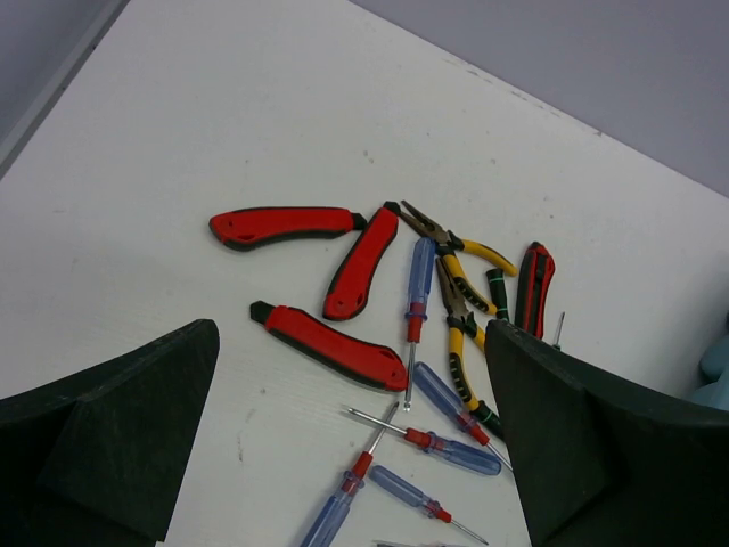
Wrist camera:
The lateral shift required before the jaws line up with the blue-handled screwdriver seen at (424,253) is 6.7 centimeters to the right.
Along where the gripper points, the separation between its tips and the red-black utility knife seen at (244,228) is 21.3 centimeters.
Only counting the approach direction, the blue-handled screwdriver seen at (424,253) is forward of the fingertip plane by 24.2 centimeters.
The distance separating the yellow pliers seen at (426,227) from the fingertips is 37.1 centimeters.
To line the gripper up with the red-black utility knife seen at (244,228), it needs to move 10.7 centimeters to the left.
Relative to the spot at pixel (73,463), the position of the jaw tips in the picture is higher.
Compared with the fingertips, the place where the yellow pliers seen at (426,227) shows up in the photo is higher.
